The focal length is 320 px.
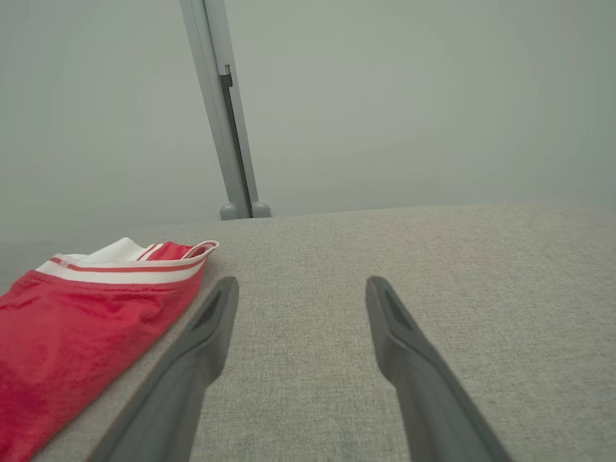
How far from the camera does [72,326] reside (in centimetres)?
17.2

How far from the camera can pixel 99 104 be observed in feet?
1.957

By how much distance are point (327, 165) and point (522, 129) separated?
1.243ft

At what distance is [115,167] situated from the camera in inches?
25.90

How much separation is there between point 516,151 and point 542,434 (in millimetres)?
642

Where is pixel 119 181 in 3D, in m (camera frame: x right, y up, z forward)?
(-0.406, 0.107, 0.673)

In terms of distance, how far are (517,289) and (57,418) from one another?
30.6 cm

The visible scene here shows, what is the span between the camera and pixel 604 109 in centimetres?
61.2

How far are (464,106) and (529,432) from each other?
59.4cm

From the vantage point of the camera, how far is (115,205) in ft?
2.298

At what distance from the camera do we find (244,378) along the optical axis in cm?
18.1

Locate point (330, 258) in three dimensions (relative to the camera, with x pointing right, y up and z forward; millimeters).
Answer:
(20, -26, 287)

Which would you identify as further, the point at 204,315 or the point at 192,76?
the point at 192,76

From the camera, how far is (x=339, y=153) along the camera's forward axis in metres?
0.654

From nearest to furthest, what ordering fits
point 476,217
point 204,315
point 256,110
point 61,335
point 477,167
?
1. point 204,315
2. point 61,335
3. point 476,217
4. point 256,110
5. point 477,167

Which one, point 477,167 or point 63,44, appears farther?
point 477,167

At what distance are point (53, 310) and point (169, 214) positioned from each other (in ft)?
1.875

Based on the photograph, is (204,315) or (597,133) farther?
(597,133)

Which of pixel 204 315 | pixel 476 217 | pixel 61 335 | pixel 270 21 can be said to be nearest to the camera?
pixel 204 315

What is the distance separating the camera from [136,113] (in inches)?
23.95

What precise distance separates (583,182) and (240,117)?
72.5cm

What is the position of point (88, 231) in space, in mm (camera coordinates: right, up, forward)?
(-526, -2, 733)

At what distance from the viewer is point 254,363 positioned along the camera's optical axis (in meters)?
0.190
